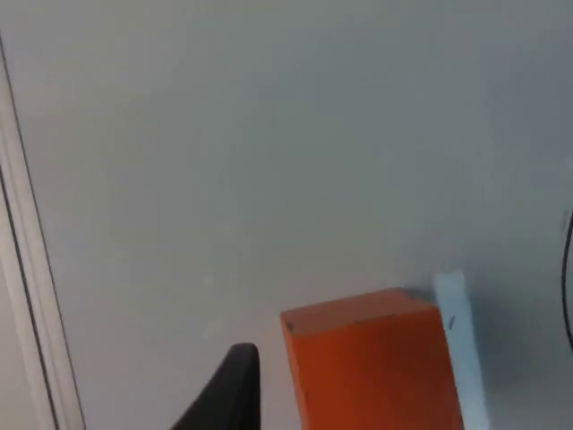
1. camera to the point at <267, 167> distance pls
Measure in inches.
9.7
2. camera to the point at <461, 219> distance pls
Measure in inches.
9.7
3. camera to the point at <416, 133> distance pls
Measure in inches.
9.9
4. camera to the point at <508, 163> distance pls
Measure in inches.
9.9
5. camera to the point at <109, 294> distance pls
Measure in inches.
9.2
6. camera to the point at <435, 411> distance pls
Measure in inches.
7.2
